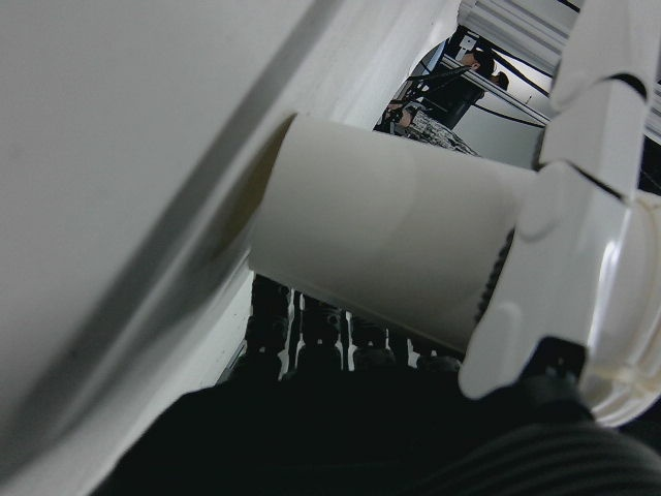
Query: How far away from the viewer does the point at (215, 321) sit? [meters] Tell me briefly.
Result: Around 0.198 m.
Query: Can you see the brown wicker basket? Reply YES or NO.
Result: NO
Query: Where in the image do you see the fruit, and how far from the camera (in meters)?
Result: I can't see the fruit here.
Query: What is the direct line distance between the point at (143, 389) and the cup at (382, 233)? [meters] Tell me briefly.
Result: Best guess: 0.089 m.
